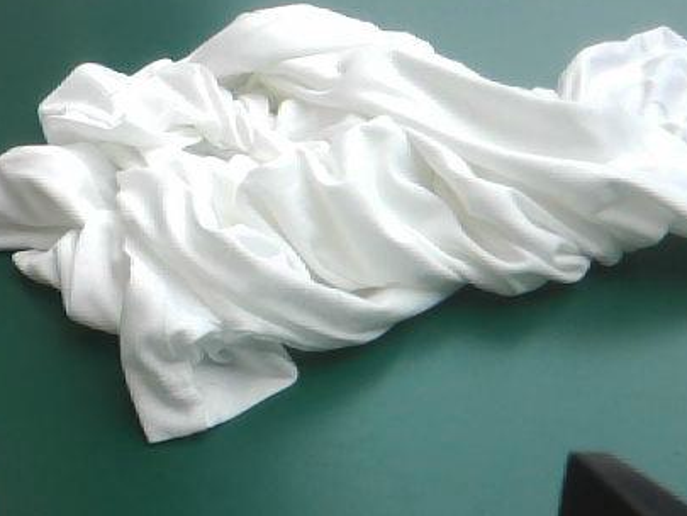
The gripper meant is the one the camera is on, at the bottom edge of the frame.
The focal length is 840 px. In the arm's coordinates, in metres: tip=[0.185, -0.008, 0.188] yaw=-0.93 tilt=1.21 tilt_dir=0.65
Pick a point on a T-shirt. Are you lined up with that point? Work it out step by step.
T-shirt: at (380, 199)
Going straight down, the gripper lands: below the picture
Error right in the picture ≈ 0.040 m
Error up in the picture ≈ 0.203 m
Picture right, in the arm's axes = (cos(yaw), sin(yaw)) = (cos(-0.93), sin(-0.93)) = (0.598, -0.802)
Picture up, in the arm's axes = (-sin(yaw), cos(yaw)) = (0.802, 0.598)
Move = error right × picture right + error up × picture up = 0.040 × (0.598, -0.802) + 0.203 × (0.802, 0.598) = (0.187, 0.089) m
Goal = tip + move = (0.185, -0.008) + (0.187, 0.089) = (0.372, 0.081) m
Distance to move = √(0.187² + 0.089²) = 0.207 m
Lined up (within 0.02 m)? 0.207 ≥ 0.02, so no
